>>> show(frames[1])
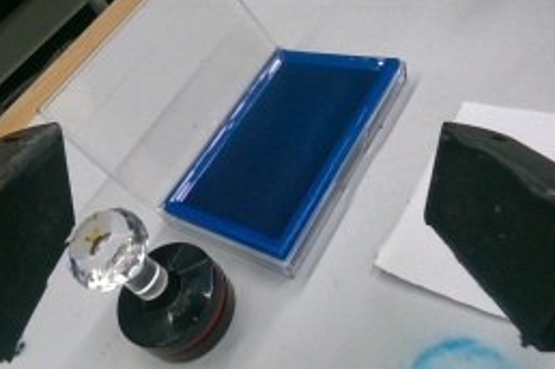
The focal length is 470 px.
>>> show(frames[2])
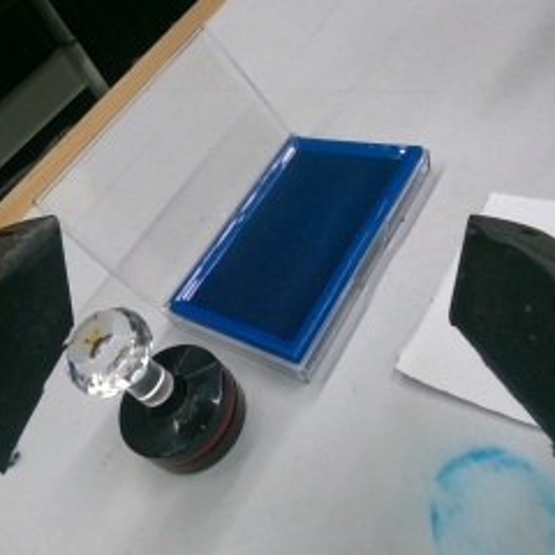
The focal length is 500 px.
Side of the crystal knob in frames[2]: left.
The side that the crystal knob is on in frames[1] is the left.
